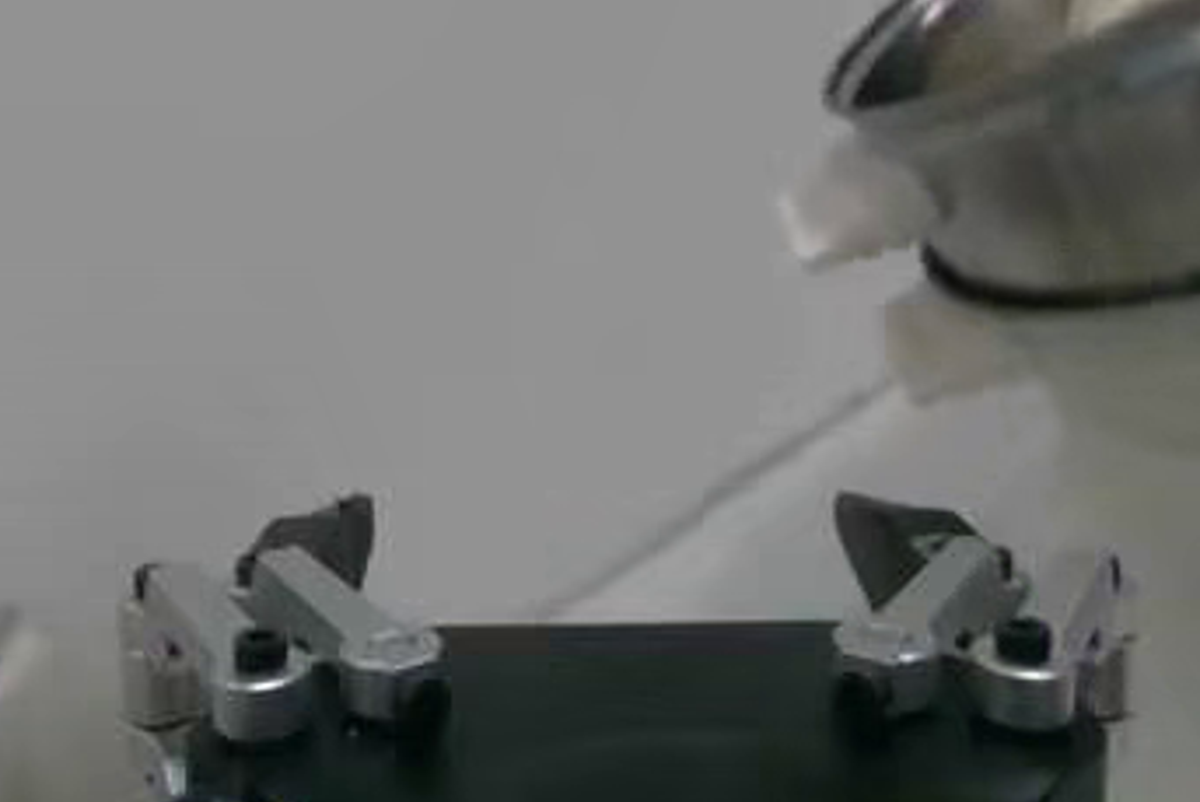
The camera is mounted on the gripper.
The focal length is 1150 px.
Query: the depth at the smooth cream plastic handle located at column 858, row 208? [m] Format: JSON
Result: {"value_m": 0.362}
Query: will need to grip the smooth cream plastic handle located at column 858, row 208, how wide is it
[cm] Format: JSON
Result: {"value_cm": 4.2}
